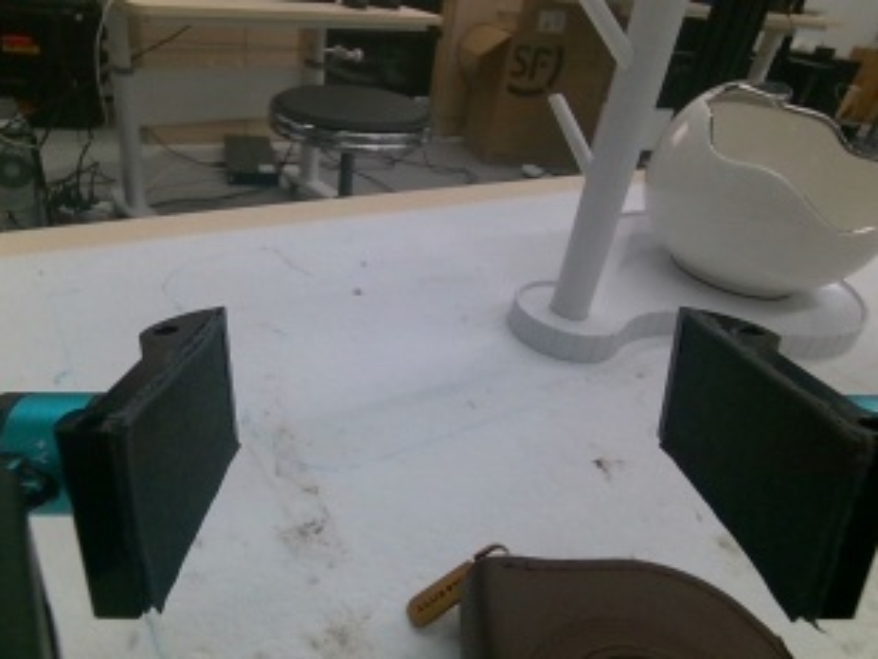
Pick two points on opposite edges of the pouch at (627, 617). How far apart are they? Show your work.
True size ≈ 7.8 cm
Edges: (461, 617), (754, 617)
Size in the image = 754 − 461 = 293 px
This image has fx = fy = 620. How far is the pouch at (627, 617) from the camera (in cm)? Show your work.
Depth = focal length × true size / size in the image = 620 × 7.8 / 293 = 16.5 cm
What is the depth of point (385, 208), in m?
0.440
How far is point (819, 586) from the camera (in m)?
0.072
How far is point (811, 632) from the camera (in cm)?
18.9
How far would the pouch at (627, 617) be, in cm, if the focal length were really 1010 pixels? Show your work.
Depth = focal length × true size / size in the image = 1010 × 7.8 / 293 = 26.9 cm
